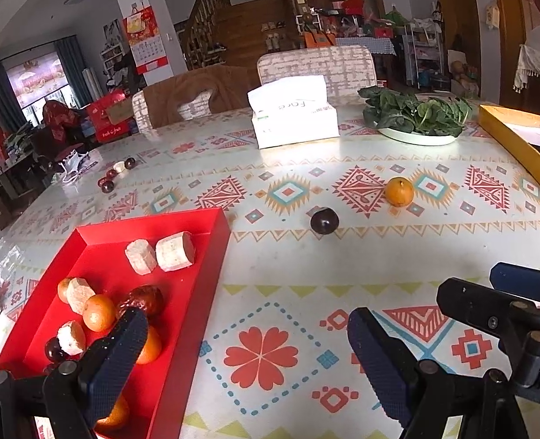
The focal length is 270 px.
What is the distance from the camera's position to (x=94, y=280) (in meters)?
0.27

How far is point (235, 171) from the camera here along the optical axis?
1.340ft

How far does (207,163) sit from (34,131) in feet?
12.32

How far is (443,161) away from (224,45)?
3.88 m

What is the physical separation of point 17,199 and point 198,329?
14.058ft

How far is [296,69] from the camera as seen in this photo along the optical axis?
820 millimetres

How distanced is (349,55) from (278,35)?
110.95 inches

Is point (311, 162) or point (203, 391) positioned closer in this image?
point (203, 391)

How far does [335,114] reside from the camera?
1.341 ft

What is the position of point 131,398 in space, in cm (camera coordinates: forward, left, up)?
(15.6, 10.5, -13.9)

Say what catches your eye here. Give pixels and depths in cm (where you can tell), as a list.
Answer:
- dark plum (324,220): 25.4 cm
- red tray (205,272): 22.0 cm
- yellow box (531,158)
- white tissue pack (294,116): 41.1 cm

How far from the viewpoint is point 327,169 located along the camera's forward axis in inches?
14.23

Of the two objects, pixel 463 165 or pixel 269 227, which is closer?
pixel 269 227

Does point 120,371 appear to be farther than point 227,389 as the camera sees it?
No

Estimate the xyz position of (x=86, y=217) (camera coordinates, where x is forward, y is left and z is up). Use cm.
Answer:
(40.8, 32.8, 0.8)

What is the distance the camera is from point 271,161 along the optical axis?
0.41 metres

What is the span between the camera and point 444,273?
0.20 m

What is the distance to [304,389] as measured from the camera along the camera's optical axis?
0.15 metres
